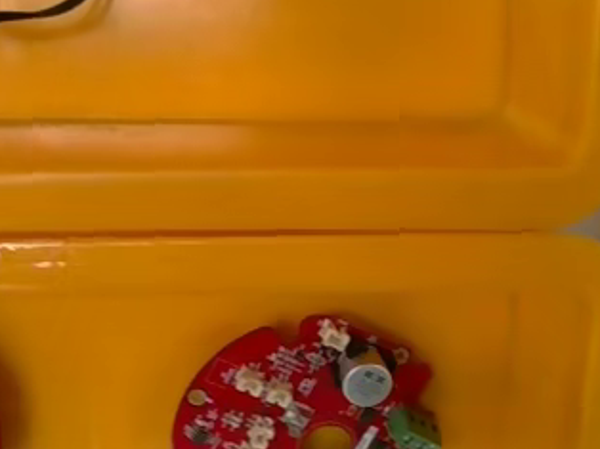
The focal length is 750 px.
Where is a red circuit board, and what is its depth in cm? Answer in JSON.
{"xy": [220, 423], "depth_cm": 25.4}
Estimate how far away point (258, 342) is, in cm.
24.6
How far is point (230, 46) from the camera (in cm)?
23.2
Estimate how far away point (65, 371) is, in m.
0.260
